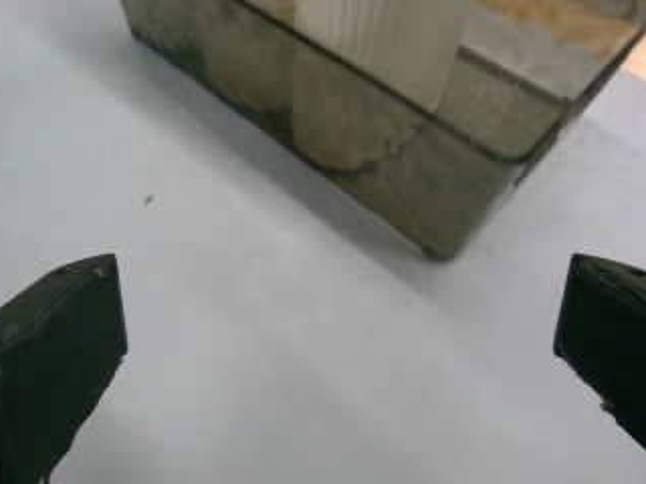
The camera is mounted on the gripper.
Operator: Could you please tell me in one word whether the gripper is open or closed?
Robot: Open
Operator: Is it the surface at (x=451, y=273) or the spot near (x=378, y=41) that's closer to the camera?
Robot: The spot near (x=378, y=41).
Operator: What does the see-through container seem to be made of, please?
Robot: It seems to be made of tinted, transparent plastic.
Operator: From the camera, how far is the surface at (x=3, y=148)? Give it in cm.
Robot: 23.6 centimeters.
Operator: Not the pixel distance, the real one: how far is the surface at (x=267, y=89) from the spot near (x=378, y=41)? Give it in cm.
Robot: 6.6 centimeters.
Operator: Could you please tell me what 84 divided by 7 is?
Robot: 84 divided by 7 is 12.
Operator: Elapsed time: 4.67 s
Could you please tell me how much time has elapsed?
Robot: The elapsed time is 4.67 seconds.
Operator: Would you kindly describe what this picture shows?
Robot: Two dark gripper fingers are held apart over a pale surface, with a see-through, smoky-coloured container holding a ribbed, off-white object near the top.
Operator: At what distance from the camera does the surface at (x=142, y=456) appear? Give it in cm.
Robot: 16.6 centimeters.
